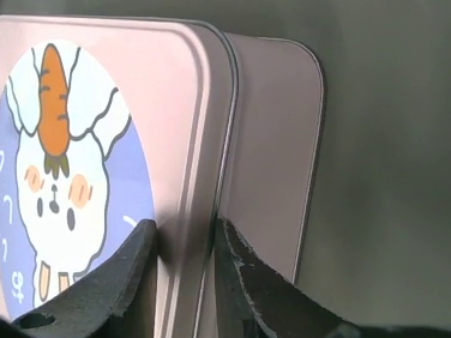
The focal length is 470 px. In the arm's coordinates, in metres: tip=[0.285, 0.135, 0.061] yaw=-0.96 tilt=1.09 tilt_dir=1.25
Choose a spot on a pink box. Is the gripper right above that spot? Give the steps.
Pink box: pixel (124, 120)
Spot straight below the gripper: (188, 229)
Error right in the image ≈ -0.027 m
Error up in the image ≈ 0.035 m
Image right, in the arm's axes = (cos(yaw), sin(yaw)) = (cos(-0.96), sin(-0.96)) = (0.574, -0.819)
Image up, in the arm's axes = (-sin(yaw), cos(yaw)) = (0.819, 0.574)
Move = error right × image right + error up × image up = -0.027 × (0.574, -0.819) + 0.035 × (0.819, 0.574) = (0.013, 0.042) m
New position = tip + move = (0.285, 0.135) + (0.013, 0.042) = (0.298, 0.177) m
Distance to move = √(0.013² + 0.042²) = 0.044 m
Lined up (within 0.02 m)? 0.044 ≥ 0.02, so no
